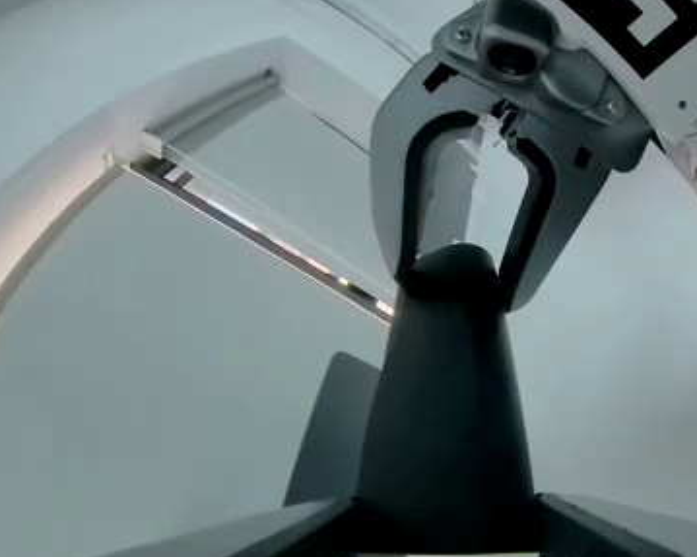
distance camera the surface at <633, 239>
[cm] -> 37.3 centimetres
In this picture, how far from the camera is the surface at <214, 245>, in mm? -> 826 millimetres
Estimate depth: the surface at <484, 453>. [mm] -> 66 millimetres
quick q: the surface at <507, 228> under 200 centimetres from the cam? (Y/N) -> Y
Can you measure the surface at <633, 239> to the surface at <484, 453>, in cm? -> 56.5 centimetres
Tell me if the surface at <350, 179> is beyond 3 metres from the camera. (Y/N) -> N
